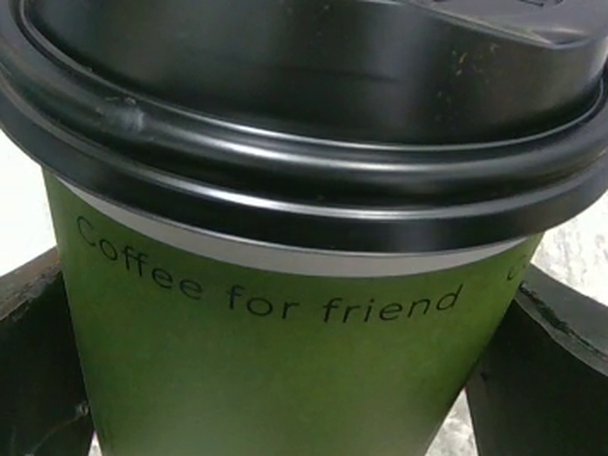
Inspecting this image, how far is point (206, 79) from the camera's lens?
62 mm

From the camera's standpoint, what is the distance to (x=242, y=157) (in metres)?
0.061

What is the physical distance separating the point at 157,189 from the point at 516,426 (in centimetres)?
6.9

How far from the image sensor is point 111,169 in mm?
64

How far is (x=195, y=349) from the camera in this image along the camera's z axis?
0.083 metres

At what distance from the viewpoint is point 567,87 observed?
0.071 meters

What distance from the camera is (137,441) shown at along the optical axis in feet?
0.350

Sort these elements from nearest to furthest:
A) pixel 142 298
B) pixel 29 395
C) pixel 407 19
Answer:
pixel 407 19 → pixel 142 298 → pixel 29 395

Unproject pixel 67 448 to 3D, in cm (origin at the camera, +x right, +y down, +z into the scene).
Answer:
(-4.1, 3.8, 12.0)

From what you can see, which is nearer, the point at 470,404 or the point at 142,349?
the point at 142,349

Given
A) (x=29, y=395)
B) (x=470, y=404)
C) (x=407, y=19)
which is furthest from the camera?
(x=470, y=404)

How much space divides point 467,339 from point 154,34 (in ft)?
0.188

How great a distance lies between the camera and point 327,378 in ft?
0.273

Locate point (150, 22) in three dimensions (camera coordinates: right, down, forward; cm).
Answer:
(-1.4, -1.9, 6.1)

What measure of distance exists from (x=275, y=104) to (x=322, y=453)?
0.055 meters

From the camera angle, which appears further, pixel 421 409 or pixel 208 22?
pixel 421 409

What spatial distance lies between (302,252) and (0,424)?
5.7 cm

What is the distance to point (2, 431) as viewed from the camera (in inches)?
3.73

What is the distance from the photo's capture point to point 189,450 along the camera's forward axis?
99 mm

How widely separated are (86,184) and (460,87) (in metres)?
0.038

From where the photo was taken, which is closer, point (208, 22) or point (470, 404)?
point (208, 22)

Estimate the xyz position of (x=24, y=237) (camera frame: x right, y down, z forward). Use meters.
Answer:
(-0.121, 0.004, 0.291)

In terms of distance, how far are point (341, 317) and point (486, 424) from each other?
0.192 ft
